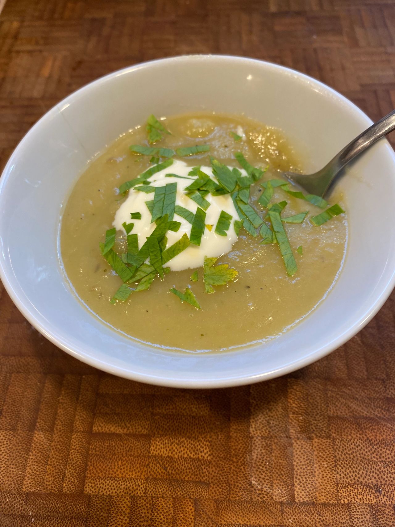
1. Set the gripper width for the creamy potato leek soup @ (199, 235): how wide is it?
roughly 11.2 centimeters
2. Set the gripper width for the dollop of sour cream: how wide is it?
roughly 4.6 centimeters
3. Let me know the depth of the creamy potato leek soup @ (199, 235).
roughly 21.0 centimeters
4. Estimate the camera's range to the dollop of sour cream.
roughly 21.6 centimeters
